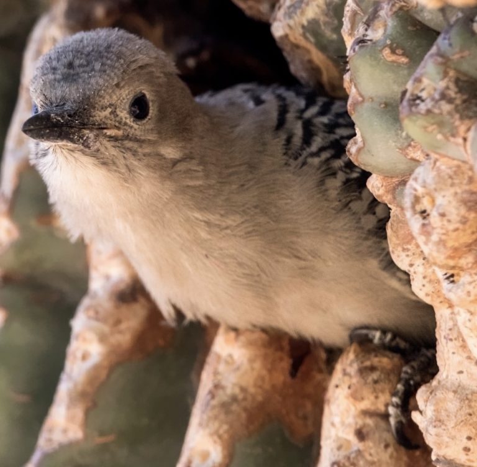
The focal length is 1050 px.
Does the bird at [223, 199] lie beyond 0.1 m of the camera? Answer: Yes
The spot at [251, 333] is less than 0.09 m from camera, true? Answer: No
Using depth, how far is the bird at [223, 199] from the spot at [466, 17]? Answer: 0.081 m
How far is the spot at [466, 17] from where the picture was taken? Answer: 0.137 m
The spot at [181, 141]: more than 0.49 m from the lens or not? Answer: No
distance the spot at [251, 333] and the spot at [181, 141] Answer: 0.044 m
The spot at [464, 368] is how far from the camera? Answer: 0.161 m
